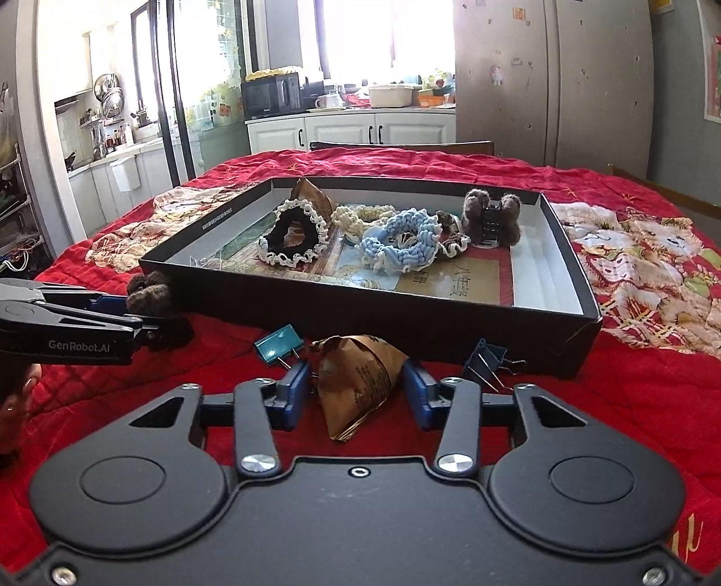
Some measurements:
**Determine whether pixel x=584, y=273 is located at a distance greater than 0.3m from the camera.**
No

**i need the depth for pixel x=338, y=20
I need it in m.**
1.802m

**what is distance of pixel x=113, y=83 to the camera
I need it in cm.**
246.8cm

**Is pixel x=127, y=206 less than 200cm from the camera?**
No

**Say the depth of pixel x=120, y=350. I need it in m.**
0.137m

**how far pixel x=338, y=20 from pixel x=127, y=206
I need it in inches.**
96.2in

